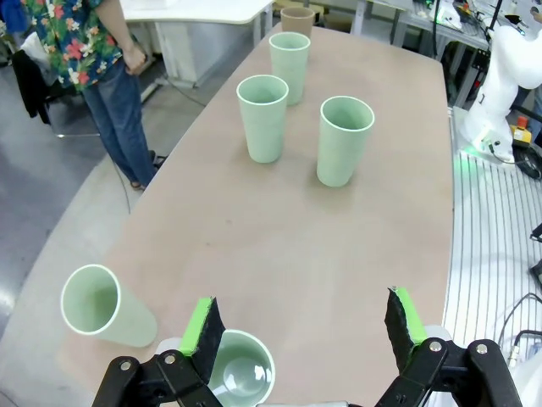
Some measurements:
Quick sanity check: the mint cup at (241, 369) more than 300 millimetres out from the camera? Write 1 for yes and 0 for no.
1

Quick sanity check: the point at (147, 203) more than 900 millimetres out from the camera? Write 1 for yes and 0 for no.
0

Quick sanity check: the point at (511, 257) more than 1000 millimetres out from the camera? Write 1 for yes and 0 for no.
0

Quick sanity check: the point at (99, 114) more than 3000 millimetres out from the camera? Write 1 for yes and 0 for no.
0

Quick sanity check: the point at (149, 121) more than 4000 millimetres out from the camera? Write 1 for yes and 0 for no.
0

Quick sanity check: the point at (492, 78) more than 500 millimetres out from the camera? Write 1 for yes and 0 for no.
1

